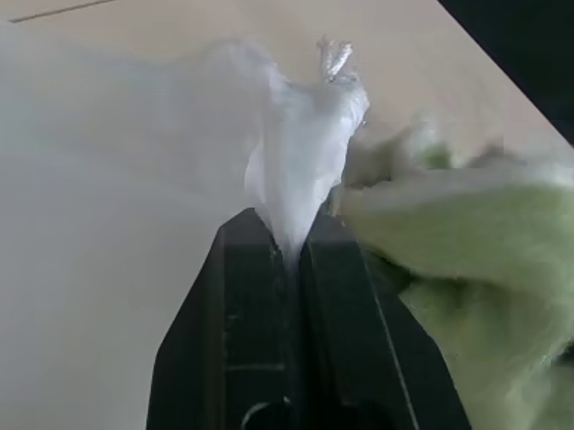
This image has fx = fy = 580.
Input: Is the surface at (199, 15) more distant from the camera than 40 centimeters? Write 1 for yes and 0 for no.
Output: 0
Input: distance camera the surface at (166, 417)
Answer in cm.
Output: 5.9 centimeters
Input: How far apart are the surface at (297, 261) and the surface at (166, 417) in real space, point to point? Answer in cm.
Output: 2.7 centimeters
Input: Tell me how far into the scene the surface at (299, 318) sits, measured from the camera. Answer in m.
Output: 0.071 meters
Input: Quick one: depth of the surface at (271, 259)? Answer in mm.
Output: 74 millimeters
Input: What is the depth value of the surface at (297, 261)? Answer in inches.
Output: 3.0 inches
